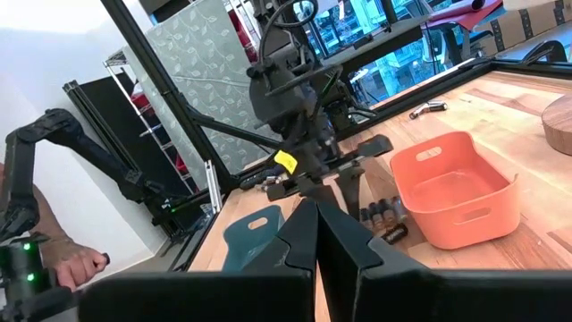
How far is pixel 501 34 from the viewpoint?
2433 mm

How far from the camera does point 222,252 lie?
0.534 meters

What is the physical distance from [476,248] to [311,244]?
288 mm

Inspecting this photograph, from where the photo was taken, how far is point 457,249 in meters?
0.296

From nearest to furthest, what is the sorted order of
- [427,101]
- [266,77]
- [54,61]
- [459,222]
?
1. [459,222]
2. [266,77]
3. [427,101]
4. [54,61]

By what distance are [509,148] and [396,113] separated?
1.123 feet

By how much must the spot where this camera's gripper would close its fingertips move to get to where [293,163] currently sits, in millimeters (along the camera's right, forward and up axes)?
(-4, 238, 17)

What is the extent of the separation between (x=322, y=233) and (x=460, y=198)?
0.331 metres

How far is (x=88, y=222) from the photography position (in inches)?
101.33

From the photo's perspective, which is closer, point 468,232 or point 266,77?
point 468,232

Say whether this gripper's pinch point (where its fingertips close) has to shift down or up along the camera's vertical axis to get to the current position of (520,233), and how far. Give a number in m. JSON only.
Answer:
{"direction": "down", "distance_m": 0.049}

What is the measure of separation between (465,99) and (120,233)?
2.860 m

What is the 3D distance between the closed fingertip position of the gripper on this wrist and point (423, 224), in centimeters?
23.4

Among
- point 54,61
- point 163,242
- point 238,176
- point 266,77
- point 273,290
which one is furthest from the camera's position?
point 163,242

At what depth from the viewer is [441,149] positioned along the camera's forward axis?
378mm

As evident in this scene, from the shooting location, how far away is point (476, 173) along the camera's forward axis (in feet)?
1.213

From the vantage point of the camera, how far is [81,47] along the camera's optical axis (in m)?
2.369

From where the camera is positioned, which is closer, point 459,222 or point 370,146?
point 459,222

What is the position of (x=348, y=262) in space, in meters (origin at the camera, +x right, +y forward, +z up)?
(0.014, 0.067, -0.023)

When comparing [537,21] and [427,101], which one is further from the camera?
[537,21]

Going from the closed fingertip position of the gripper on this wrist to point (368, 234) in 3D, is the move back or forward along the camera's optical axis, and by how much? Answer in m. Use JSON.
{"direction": "back", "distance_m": 0.034}

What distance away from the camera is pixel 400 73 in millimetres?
2552

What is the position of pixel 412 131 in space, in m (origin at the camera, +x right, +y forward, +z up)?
(0.255, 0.595, 0.064)

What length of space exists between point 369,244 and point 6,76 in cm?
307.6

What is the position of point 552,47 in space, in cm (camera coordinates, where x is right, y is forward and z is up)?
(53.4, 58.2, 23.1)

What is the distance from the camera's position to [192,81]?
84.06 inches
